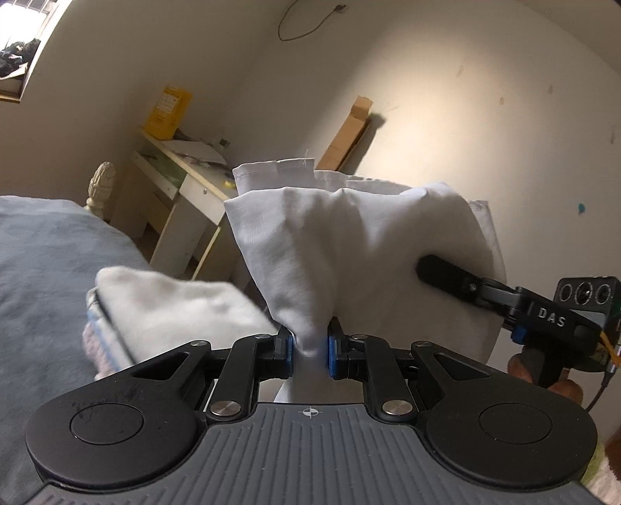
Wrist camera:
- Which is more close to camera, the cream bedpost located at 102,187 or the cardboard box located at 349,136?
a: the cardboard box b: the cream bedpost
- b: the cream bedpost
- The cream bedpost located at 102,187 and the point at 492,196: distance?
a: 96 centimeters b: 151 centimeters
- b: 151 centimeters
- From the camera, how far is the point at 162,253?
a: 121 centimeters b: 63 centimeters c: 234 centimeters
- a: 121 centimeters
